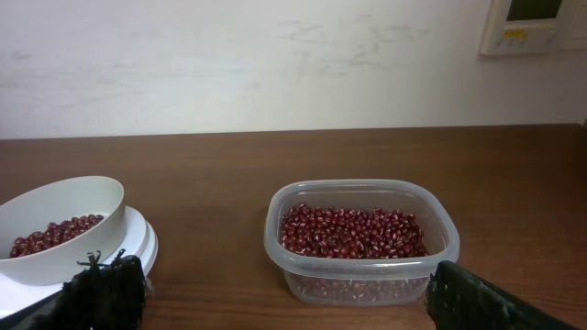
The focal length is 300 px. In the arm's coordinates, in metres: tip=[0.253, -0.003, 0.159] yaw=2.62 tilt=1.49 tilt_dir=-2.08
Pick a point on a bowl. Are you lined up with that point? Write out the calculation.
Bowl: pixel (341, 282)
Going straight down, the gripper lands: below the image
Error right in the image ~ 0.033 m
Error up in the image ~ 0.096 m
Image right, in the arm's axes = (cos(yaw), sin(yaw)) = (cos(2.62), sin(2.62)) = (-0.867, 0.498)
Image up, in the arm's axes = (-sin(yaw), cos(yaw)) = (-0.498, -0.867)
Move = error right * image right + error up * image up = 0.033 * (-0.867, 0.498) + 0.096 * (-0.498, -0.867) = (-0.076, -0.067) m
Target = tip + move = (0.253, -0.003) + (-0.076, -0.067) = (0.177, -0.070) m
Distance to move = sqrt((-0.076)**2 + (-0.067)**2) = 0.101 m
Lined up (within 0.02 m)? 0.101 >= 0.02, so no
